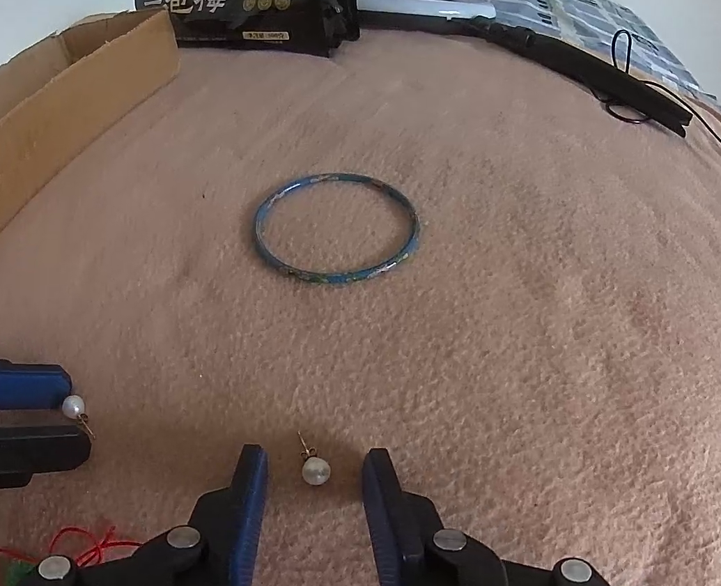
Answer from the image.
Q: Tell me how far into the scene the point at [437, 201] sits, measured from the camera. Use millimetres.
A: That's 197 mm.
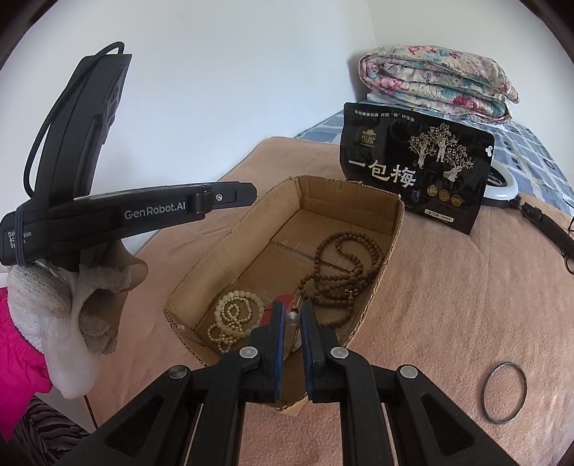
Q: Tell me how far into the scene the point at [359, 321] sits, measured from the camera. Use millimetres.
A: That's 155 mm.
